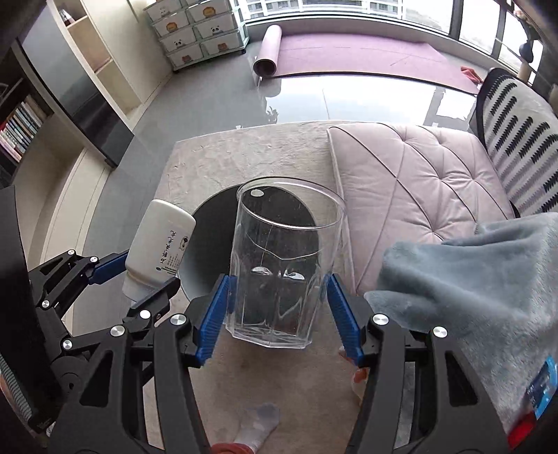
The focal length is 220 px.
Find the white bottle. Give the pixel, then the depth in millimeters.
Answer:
[160, 244], 144 millimeters

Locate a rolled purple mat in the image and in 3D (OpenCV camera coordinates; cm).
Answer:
(268, 49), at (-6.2, -106.7, 98.5)

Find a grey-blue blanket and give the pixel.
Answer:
(470, 279)

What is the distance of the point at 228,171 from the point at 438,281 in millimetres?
694

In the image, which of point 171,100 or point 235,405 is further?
point 171,100

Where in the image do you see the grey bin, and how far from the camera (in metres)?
(209,223), 0.362 metres

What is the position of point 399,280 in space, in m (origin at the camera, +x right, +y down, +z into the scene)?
(0.207, 0.095, 0.317)

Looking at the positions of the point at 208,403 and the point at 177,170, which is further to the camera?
the point at 177,170

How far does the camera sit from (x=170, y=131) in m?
0.965

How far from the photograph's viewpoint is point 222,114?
36.39 inches

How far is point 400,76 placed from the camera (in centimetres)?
87.9

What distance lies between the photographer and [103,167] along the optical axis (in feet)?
2.950

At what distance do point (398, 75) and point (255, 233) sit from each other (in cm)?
137.4

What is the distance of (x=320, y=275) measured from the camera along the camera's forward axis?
0.380 ft

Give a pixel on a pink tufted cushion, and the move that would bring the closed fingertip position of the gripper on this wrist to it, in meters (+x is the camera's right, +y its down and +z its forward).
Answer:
[412,182], offset (0.353, -0.150, 0.355)

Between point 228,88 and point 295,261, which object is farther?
point 228,88

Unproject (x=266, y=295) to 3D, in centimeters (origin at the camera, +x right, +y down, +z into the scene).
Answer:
(-0.7, 3.9, 11.4)

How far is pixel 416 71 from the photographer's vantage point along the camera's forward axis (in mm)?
899

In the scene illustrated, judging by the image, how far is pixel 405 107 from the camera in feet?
2.483

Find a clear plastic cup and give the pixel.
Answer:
[283, 265]

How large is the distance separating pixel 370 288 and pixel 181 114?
122.0 centimetres

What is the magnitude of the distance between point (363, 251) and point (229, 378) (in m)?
0.469

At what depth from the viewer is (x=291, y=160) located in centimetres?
70.4
